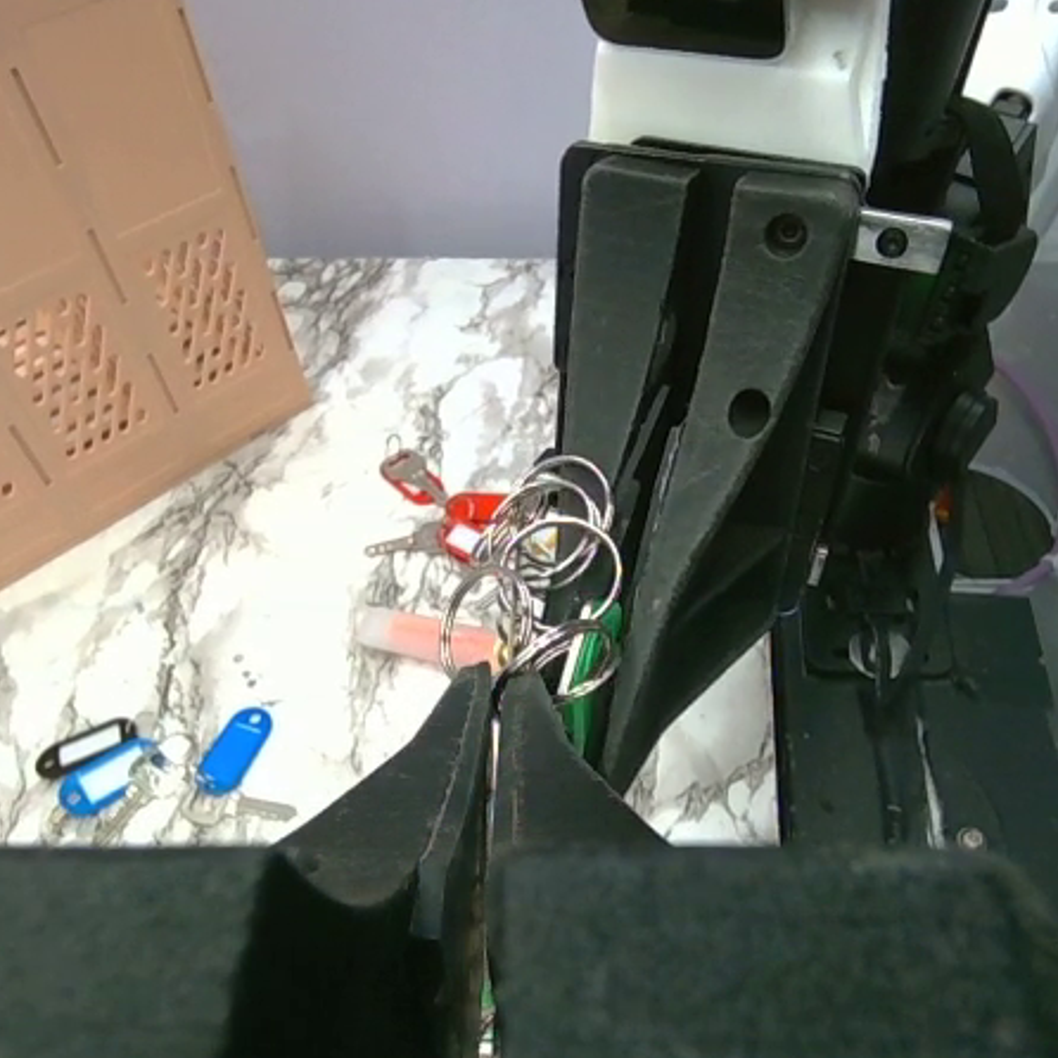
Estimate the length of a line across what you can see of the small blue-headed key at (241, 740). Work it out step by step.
True span ≈ 4.7 cm
Endpoints: (206, 793), (262, 710)
Span in pixels = √((262 - 206)² + (793 - 710)²) = 100 px
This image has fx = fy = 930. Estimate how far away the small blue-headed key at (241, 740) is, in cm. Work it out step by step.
Distance = focal length × true span / span in pixels = 930 × 4.7 / 100 = 43.7 cm
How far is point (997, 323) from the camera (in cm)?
61.2
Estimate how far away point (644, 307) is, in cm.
18.2
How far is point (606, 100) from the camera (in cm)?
19.0
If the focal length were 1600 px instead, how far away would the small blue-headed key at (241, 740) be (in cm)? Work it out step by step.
Distance = focal length × true span / span in pixels = 1600 × 4.7 / 100 = 75.2 cm
